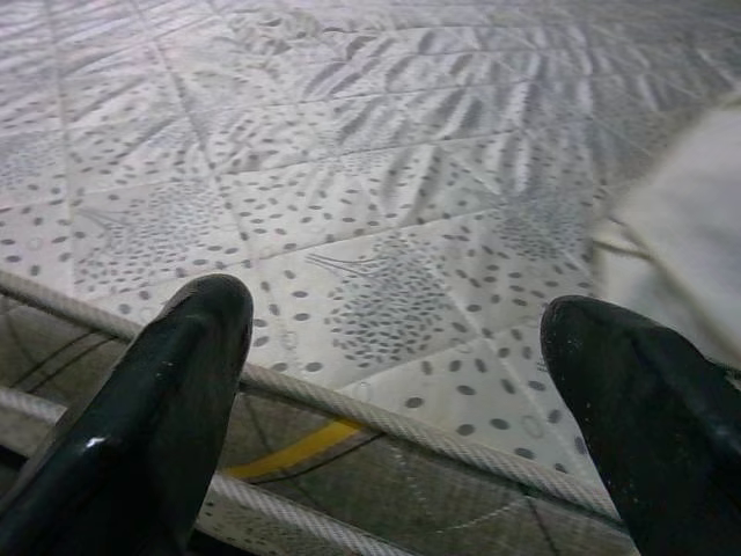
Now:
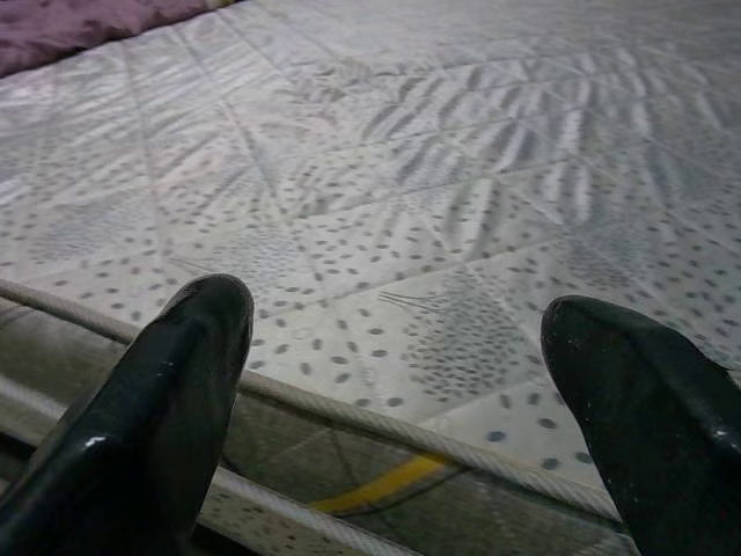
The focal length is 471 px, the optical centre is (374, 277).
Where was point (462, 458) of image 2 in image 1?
[378, 424]
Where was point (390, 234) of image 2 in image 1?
[324, 195]
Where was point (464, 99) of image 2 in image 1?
[414, 62]
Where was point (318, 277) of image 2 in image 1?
[244, 236]
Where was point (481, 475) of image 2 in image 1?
[396, 441]
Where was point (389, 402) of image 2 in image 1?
[307, 367]
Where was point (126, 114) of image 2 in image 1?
[40, 47]
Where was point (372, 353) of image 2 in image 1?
[294, 317]
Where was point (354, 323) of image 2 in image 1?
[278, 285]
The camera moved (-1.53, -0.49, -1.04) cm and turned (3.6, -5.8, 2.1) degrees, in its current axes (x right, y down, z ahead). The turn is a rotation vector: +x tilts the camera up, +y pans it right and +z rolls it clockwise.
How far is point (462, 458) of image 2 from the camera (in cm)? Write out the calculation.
Same point in image 1: (378, 424)
Lens distortion: small
Without the rotation = (378, 424) rotated by (-3.6, 5.8, -2.1) degrees = (433, 457)
Shift in x = 433 - 462 = -29 px
Pixels from centre = 433 - 374 = 59 px
Depth = (focal length * move right - pixels from centre * move ahead) / shift = (471 * (-1.53) - 59 * (-1.04)) / (-29) = (-720.63 - (-61.36)) / (-29) = -659.27 / (-29) = 22.7 cm
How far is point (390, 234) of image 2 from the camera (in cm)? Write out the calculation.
Same point in image 1: (324, 195)
Lens distortion: small
Without the rotation = (324, 195) rotated by (-3.6, 5.8, -2.1) degrees = (370, 227)
Shift in x = 370 - 390 = -20 px
Pixels from centre = 370 - 374 = -4 px
Depth = (focal length * move right - pixels from centre * move ahead) / shift = (471 * (-1.53) - (-4) * (-1.04)) / (-20) = (-720.63 - 4.16) / (-20) = -724.79 / (-20) = 36.2 cm
